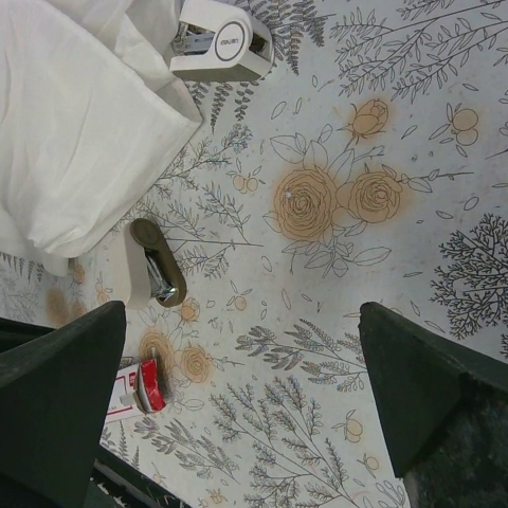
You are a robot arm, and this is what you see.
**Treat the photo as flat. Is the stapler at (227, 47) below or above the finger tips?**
above

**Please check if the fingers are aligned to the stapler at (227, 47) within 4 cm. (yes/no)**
yes

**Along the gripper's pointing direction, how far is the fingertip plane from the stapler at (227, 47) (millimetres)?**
151 mm

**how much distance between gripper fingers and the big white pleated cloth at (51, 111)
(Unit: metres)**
0.253 m

